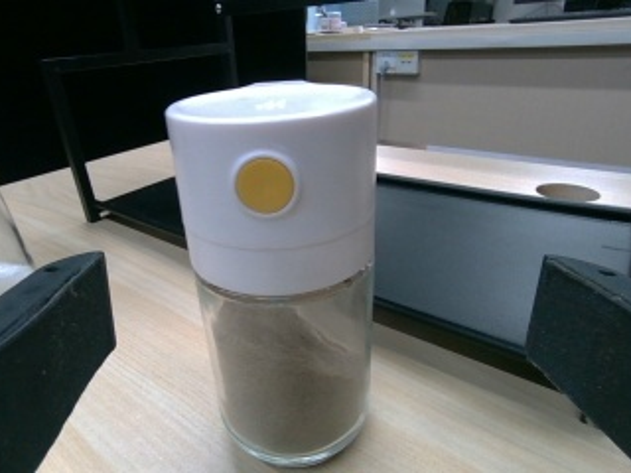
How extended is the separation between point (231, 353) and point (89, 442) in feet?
0.29

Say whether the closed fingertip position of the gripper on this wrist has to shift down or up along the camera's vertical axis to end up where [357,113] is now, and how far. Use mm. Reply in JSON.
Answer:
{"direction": "up", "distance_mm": 39}

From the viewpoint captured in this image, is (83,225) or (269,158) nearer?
(269,158)

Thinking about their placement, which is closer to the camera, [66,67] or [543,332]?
[543,332]

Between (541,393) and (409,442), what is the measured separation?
6.8 cm

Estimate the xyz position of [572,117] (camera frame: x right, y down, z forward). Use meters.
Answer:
(0.829, -0.387, 1.460)

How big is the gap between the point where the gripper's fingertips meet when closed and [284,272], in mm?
16

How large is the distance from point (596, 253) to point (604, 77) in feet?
4.50

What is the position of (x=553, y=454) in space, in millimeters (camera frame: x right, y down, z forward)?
(90, 83, 171)

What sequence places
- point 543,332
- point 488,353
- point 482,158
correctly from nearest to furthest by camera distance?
point 543,332 → point 488,353 → point 482,158

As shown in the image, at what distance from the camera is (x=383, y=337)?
237 mm

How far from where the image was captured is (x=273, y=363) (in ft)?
0.46

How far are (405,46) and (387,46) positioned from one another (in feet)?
0.23

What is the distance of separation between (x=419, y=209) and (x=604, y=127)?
1.39m

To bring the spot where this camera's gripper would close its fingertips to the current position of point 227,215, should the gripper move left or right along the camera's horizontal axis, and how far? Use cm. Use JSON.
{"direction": "left", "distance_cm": 2.3}

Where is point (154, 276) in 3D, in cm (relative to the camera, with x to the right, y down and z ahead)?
(-11.6, 2.9, 30.1)

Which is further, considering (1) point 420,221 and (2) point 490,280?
(1) point 420,221

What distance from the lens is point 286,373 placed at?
14.3 cm

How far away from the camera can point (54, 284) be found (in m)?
0.07

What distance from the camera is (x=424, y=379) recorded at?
208 mm

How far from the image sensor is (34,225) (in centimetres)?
39.4

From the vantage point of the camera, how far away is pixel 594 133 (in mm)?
1452

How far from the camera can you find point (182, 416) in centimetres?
18.8

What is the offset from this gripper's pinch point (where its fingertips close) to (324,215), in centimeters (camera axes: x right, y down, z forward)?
(0.4, -1.2, 0.8)

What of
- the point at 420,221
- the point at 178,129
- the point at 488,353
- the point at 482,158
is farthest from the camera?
the point at 482,158

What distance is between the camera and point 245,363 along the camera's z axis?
144mm
